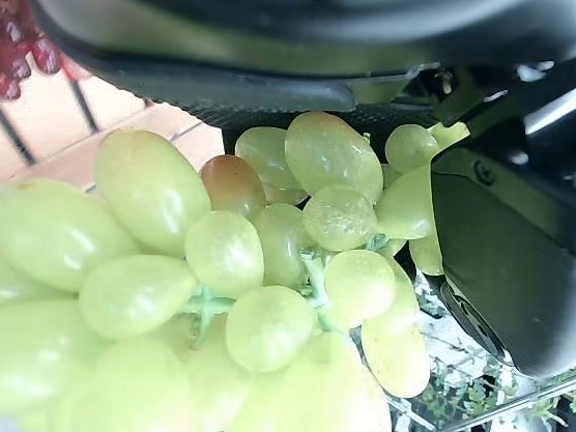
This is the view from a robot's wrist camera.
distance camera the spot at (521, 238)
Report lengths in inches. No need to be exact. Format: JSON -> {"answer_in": 2}
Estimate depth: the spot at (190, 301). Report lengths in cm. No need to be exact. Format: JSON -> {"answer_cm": 8}
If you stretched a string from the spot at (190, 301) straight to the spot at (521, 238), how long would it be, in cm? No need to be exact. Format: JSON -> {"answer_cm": 7}
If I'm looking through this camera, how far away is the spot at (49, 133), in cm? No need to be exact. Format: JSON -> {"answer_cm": 35}
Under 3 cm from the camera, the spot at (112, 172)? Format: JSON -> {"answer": false}
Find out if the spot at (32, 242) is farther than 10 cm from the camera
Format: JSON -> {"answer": false}
